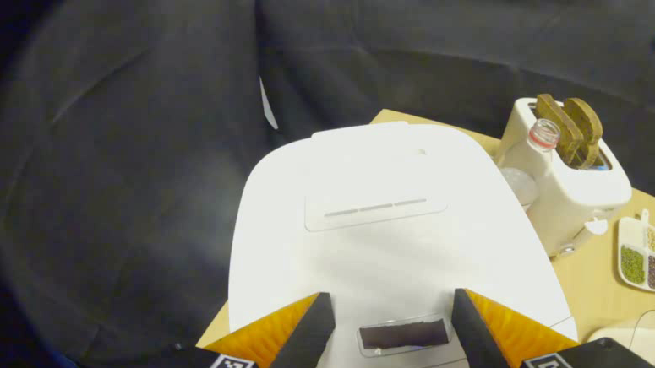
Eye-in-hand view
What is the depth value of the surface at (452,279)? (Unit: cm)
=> 14.5 cm
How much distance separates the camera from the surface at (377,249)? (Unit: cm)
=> 17.5 cm
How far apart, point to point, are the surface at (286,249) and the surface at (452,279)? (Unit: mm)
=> 118 mm
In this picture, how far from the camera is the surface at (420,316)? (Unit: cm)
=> 13.4 cm
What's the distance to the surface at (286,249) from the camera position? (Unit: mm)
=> 192 mm
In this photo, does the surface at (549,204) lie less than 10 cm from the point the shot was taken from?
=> nope
